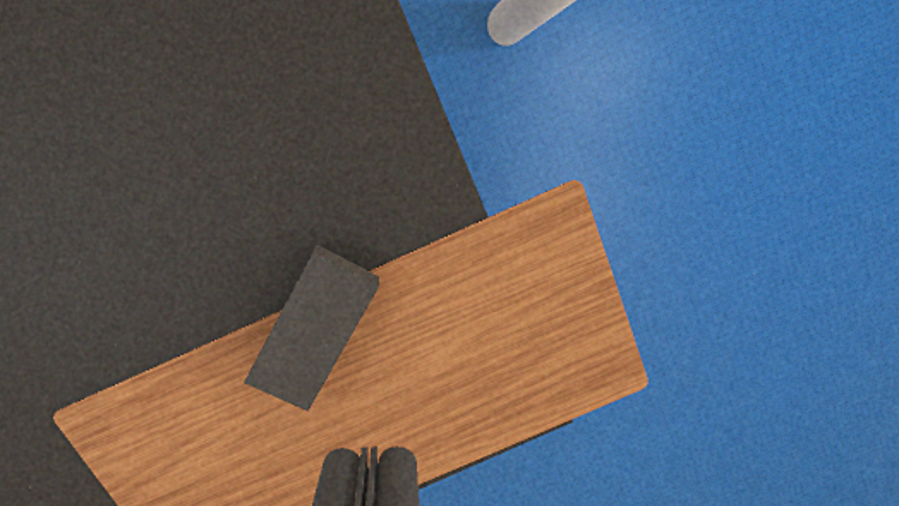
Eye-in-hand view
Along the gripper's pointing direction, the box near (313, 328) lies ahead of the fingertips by 11.4 inches.
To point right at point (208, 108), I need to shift 6.2 inches left and 5.8 inches up.
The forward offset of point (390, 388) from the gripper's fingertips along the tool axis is 13.1 inches.
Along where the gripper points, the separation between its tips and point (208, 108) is 12.2 inches.
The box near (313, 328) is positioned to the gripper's left.
